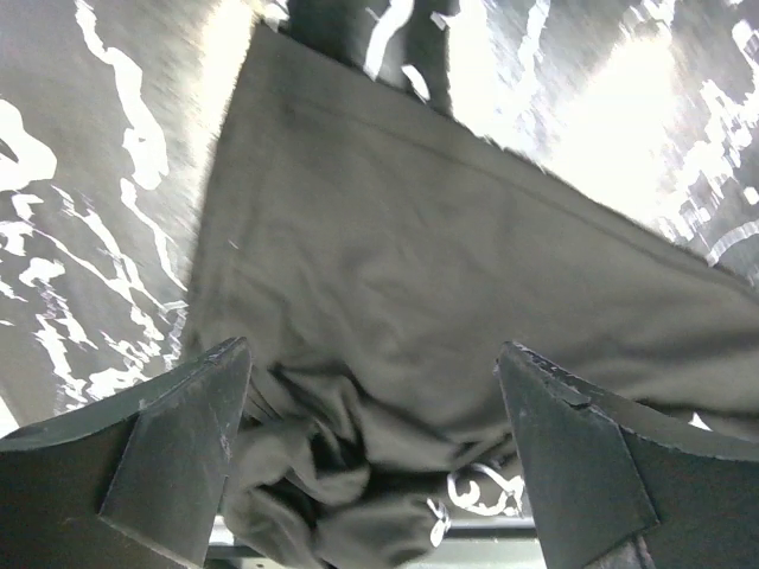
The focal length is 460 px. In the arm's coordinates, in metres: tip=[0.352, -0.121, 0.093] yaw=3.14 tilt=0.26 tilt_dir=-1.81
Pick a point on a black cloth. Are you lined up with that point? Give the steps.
Black cloth: at (377, 245)
Where the gripper would land: (367, 228)
Gap right in the image ≈ 0.005 m
Gap up in the image ≈ -0.010 m
Image right, in the arm's axes = (cos(yaw), sin(yaw)) = (cos(3.14), sin(3.14)) = (-1.000, 0.002)
Image up, in the arm's axes = (-sin(yaw), cos(yaw)) = (-0.002, -1.000)
Move = gap right × image right + gap up × image up = 0.005 × (-1.000, 0.002) + (-0.010) × (-0.002, -1.000) = (-0.005, 0.010) m
New position = tip + move = (0.352, -0.121) + (-0.005, 0.010) = (0.347, -0.111) m
Distance to move = √((-0.005)² + 0.010²) = 0.011 m
Lined up (within 0.02 m)? 0.011 < 0.02, so yes
